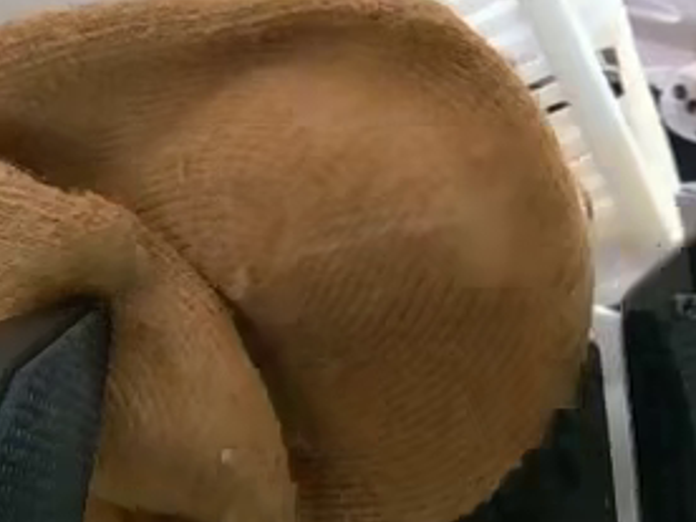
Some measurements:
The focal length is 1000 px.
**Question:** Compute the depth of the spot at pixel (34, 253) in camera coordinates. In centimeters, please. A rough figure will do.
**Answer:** It's 9 cm away.

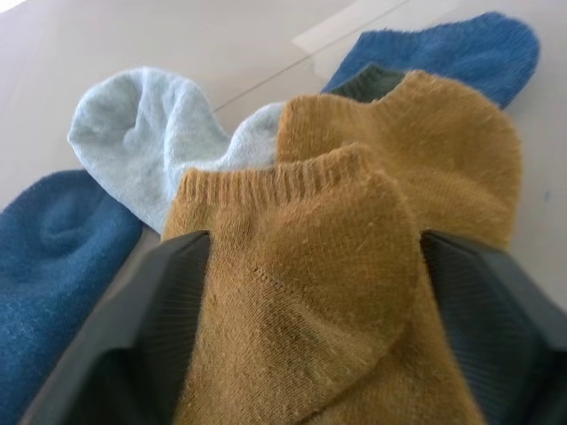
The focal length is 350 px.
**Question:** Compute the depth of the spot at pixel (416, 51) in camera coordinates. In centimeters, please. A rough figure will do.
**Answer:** It's 19 cm away.

